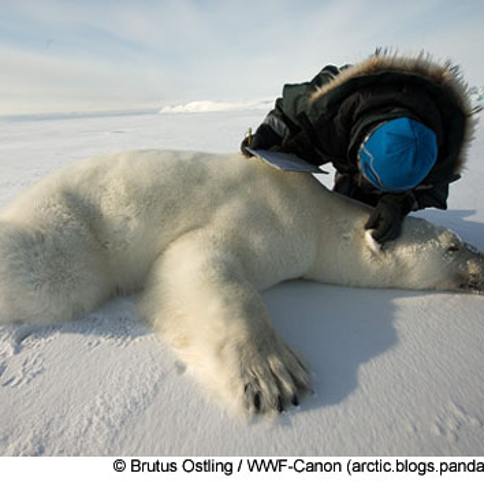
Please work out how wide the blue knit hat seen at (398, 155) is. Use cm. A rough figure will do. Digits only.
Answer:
20
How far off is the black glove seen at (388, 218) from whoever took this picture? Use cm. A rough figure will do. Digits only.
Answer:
108
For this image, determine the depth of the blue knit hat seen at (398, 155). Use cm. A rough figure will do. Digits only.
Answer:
91
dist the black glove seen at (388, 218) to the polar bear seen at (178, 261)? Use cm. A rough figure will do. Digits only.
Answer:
63
